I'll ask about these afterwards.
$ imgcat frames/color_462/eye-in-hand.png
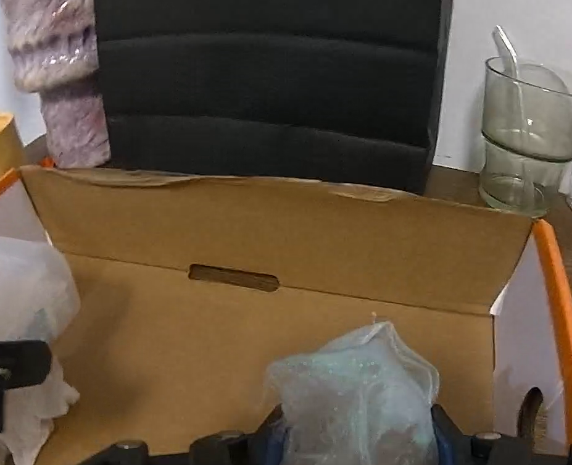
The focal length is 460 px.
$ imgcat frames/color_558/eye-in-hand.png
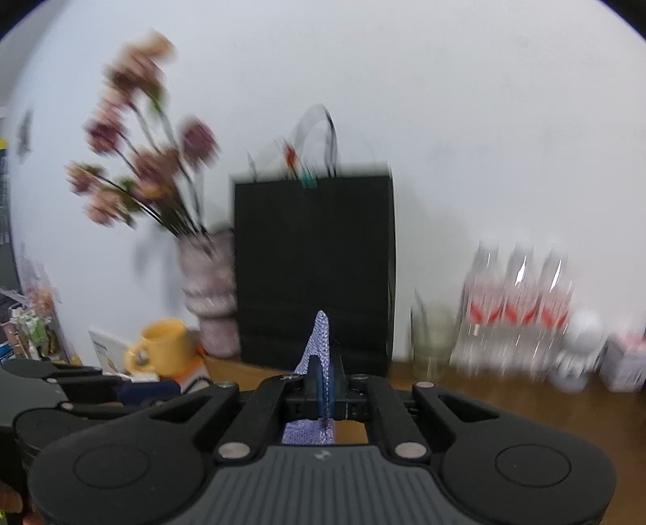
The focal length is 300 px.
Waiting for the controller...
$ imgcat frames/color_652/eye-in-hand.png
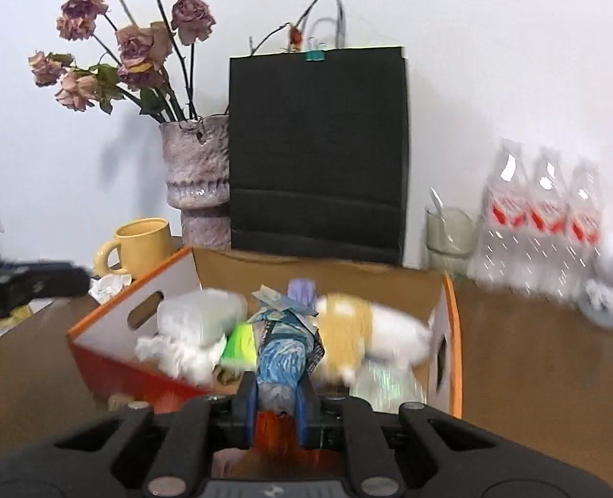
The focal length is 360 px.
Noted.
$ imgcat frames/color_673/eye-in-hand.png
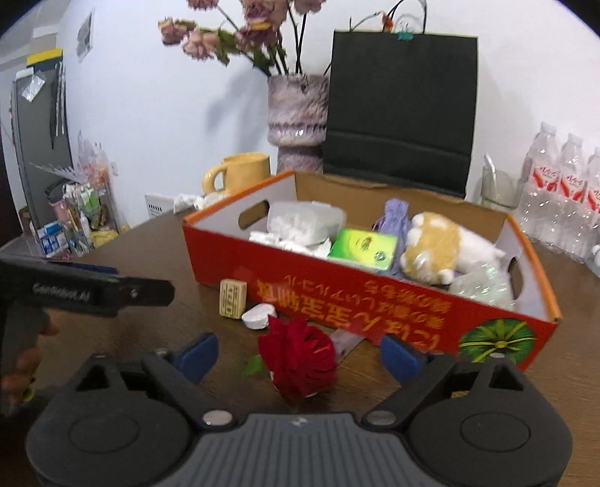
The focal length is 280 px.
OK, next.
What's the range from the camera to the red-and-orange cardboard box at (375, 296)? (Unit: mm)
Looks like 186 mm.
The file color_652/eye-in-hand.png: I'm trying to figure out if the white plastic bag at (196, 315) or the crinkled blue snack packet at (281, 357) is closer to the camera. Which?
the crinkled blue snack packet
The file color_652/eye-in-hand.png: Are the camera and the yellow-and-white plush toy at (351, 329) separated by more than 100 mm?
Yes.
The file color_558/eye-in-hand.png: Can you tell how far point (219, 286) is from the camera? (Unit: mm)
Approximately 511 mm.
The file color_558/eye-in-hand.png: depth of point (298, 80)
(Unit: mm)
Its depth is about 445 mm.
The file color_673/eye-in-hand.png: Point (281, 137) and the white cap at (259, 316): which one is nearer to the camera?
It looks like the white cap at (259, 316) is nearer.
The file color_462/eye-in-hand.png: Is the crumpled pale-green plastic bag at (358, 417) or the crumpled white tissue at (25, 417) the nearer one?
Looks like the crumpled pale-green plastic bag.
